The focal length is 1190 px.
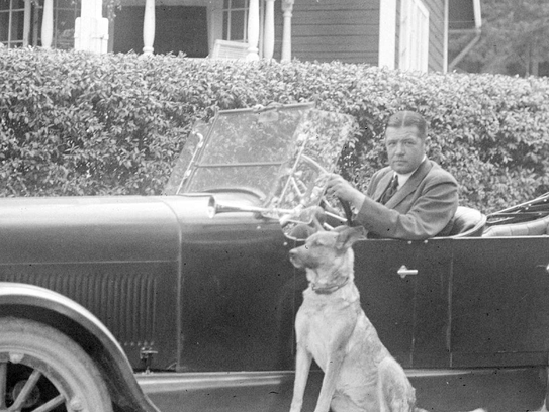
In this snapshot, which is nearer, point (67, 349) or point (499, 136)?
point (67, 349)

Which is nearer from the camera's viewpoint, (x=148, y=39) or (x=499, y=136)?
(x=499, y=136)

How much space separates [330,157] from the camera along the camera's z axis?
15.3ft

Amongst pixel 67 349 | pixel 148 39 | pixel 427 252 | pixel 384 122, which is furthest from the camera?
pixel 148 39

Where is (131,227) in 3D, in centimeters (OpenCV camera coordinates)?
(-51, 8, 428)

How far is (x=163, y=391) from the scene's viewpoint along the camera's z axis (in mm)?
4240

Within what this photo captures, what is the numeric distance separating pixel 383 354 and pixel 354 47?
12.4 metres

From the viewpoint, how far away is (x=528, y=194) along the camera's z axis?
9.90 meters

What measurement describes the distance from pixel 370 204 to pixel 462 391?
0.89 meters

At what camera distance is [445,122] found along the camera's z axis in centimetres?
950

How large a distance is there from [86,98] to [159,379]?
449 cm

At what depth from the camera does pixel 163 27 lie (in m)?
16.9

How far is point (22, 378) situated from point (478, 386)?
1828 mm

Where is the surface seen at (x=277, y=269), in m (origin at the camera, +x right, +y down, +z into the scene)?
(0.01, 0.24, 4.45)

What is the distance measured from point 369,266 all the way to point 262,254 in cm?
46

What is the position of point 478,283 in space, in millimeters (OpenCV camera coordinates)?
(823, 311, 4798)

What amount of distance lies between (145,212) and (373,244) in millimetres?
907

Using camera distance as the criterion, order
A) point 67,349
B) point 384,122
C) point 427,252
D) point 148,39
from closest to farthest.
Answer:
point 67,349, point 427,252, point 384,122, point 148,39

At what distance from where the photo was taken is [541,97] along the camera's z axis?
1000cm

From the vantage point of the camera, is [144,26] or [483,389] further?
[144,26]

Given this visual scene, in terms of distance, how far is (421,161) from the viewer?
4.98m

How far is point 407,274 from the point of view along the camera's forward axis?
4.67 metres

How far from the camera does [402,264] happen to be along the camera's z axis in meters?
4.68
